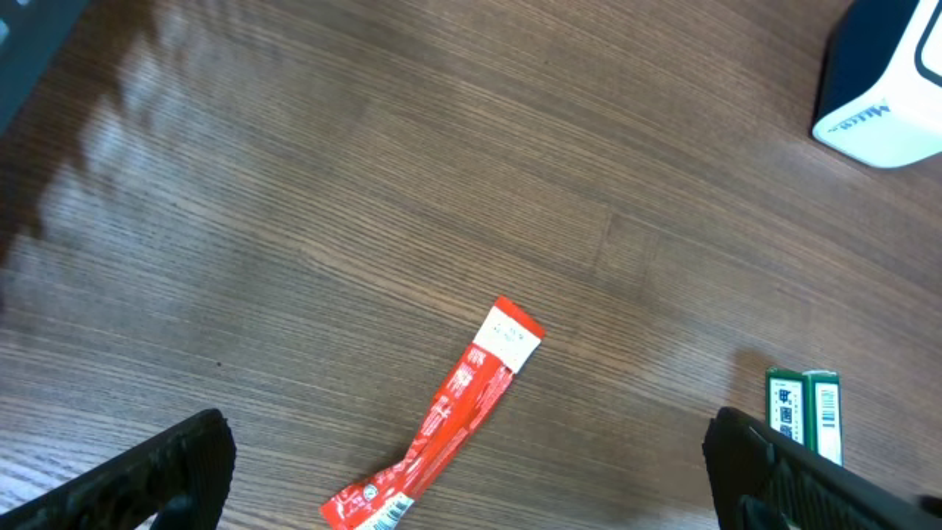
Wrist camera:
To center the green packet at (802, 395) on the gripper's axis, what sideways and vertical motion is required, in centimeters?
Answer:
right 20.7 centimeters, then down 13.1 centimeters
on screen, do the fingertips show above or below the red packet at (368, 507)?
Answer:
above
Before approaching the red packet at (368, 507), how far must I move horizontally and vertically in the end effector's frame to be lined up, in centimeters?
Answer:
left 5.1 centimeters, then down 14.0 centimeters
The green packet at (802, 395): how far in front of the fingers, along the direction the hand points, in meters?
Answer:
0.161 meters
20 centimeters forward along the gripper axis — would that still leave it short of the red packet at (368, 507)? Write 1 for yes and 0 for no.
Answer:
0
